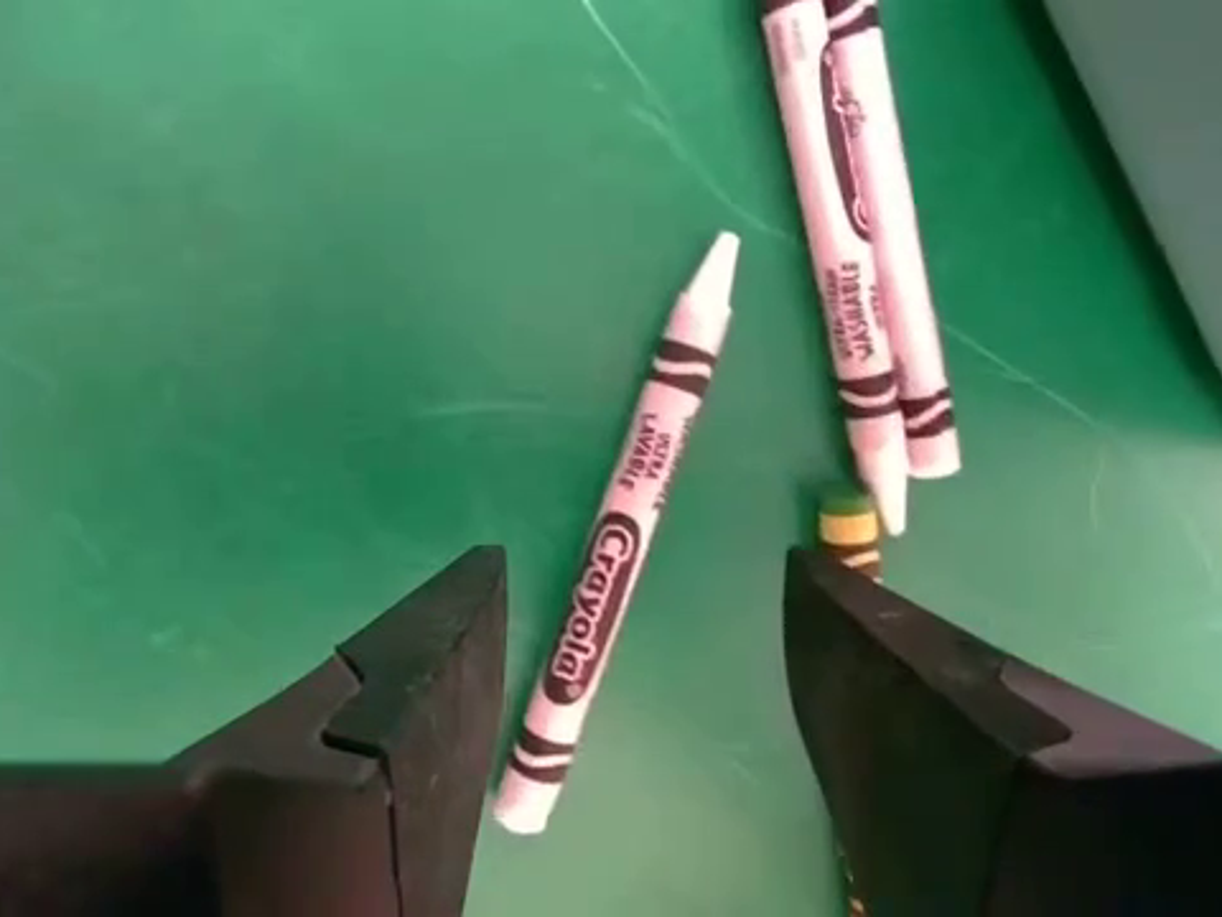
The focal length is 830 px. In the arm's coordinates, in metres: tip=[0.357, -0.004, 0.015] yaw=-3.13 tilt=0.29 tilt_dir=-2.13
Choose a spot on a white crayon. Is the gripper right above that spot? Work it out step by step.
White crayon: at (698, 322)
Spot straight below the gripper: (637, 571)
Error right in the picture ≈ 0.008 m
Error up in the picture ≈ 0.036 m
Picture right, in the arm's axes = (cos(yaw), sin(yaw)) = (cos(-3.13), sin(-3.13)) = (-1.000, -0.012)
Picture up, in the arm's axes = (-sin(yaw), cos(yaw)) = (0.012, -1.000)
Move = error right * picture right + error up * picture up = 0.008 * (-1.000, -0.012) + 0.036 * (0.012, -1.000) = (-0.008, -0.036) m
Target = tip + move = (0.357, -0.004) + (-0.008, -0.036) = (0.349, -0.040) m
Distance to move = sqrt((-0.008)^2 + (-0.036)^2) = 0.037 m
Lined up (within 0.02 m)? 0.037 >= 0.02, so no
